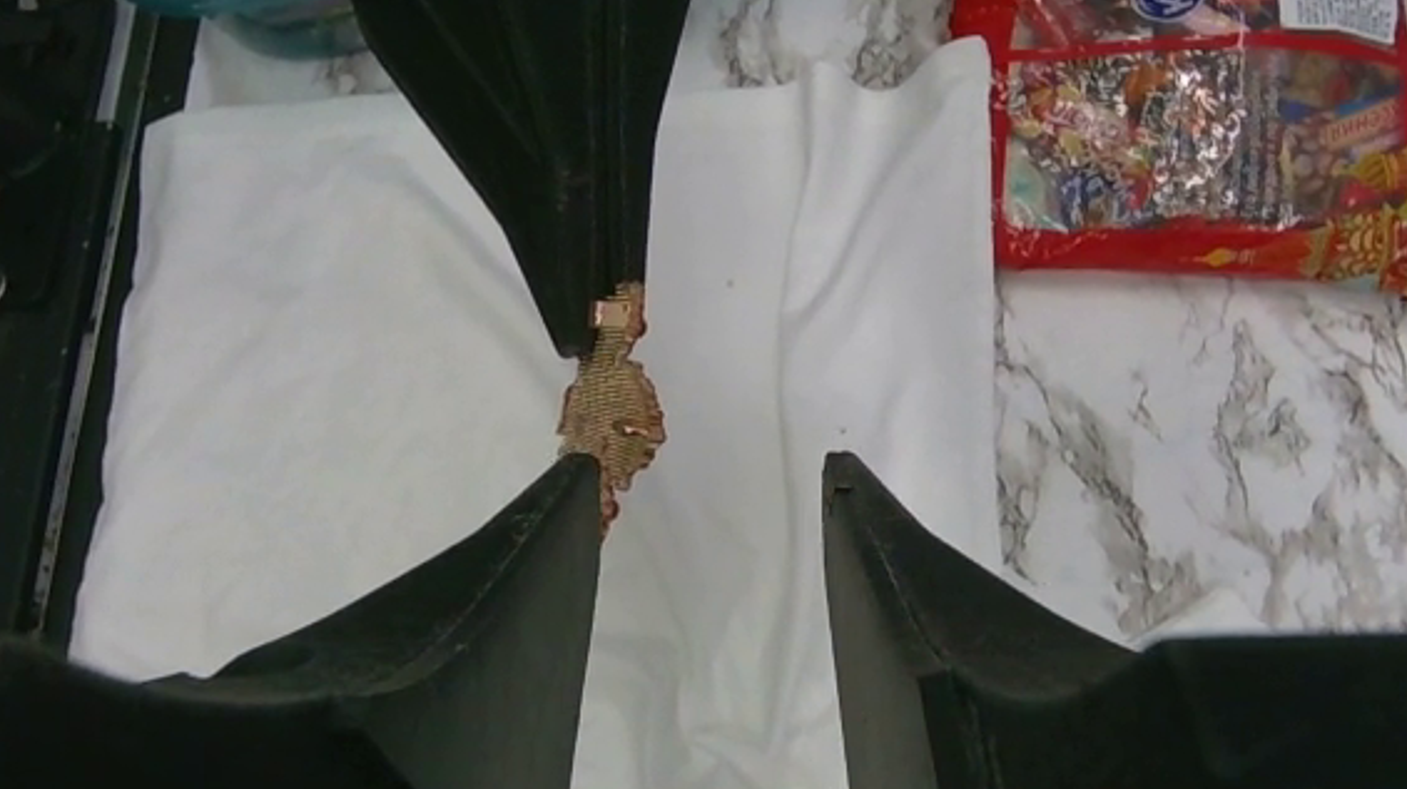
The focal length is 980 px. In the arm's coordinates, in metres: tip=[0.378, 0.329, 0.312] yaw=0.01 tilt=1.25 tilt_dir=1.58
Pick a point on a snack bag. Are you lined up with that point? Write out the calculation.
Snack bag: pixel (1209, 105)
Going straight down, the gripper lands at: (744, 640)
Error right in the image ≈ 0.218 m
Error up in the image ≈ 0.230 m
Image right, in the arm's axes = (cos(yaw), sin(yaw)) = (cos(0.01), sin(0.01)) = (1.000, 0.010)
Image up, in the arm's axes = (-sin(yaw), cos(yaw)) = (-0.010, 1.000)
Move = error right * image right + error up * image up = 0.218 * (1.000, 0.010) + 0.230 * (-0.010, 1.000) = (0.216, 0.232) m
Target = tip + move = (0.378, 0.329) + (0.216, 0.232) = (0.594, 0.561) m
Length of the move = sqrt(0.216^2 + 0.232^2) = 0.317 m
Lined up (within 0.02 m)? 0.317 >= 0.02, so no
